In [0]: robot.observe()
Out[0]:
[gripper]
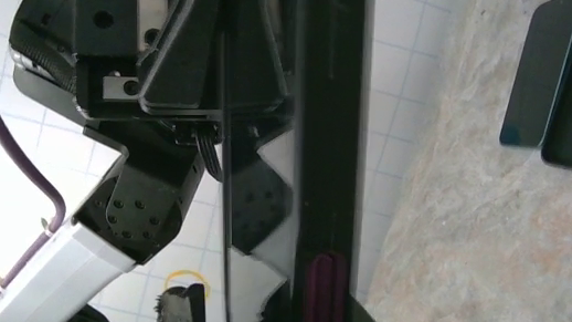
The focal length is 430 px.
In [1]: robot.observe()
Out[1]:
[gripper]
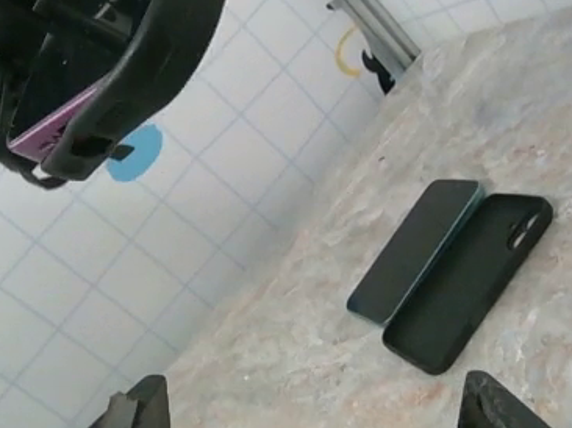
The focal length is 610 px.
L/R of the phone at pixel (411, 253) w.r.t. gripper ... right
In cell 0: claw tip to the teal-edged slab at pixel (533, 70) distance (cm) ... 42.5
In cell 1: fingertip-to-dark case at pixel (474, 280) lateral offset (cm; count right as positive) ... 11.7
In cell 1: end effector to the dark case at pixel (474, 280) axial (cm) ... 29.3
